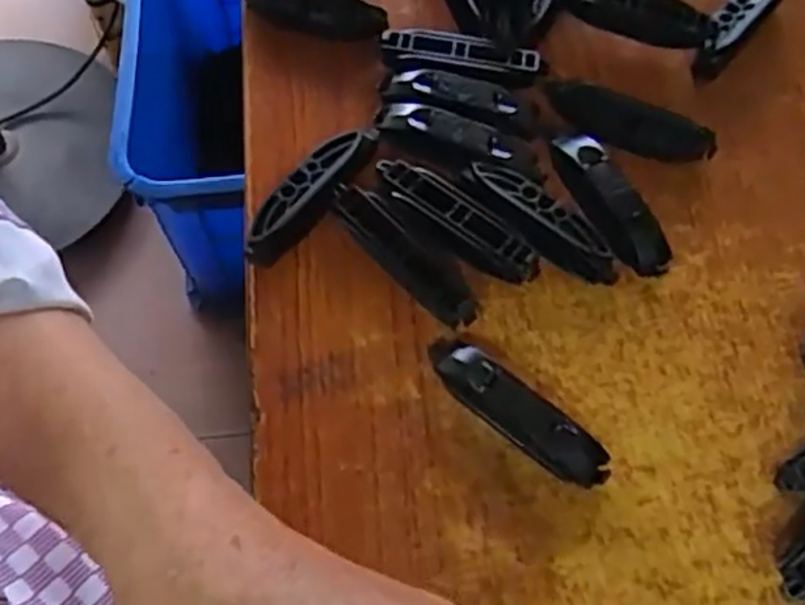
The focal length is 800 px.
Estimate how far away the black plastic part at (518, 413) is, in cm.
31.7
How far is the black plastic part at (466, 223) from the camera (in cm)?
35.2
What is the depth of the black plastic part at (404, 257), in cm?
34.4
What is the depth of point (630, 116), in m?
0.369
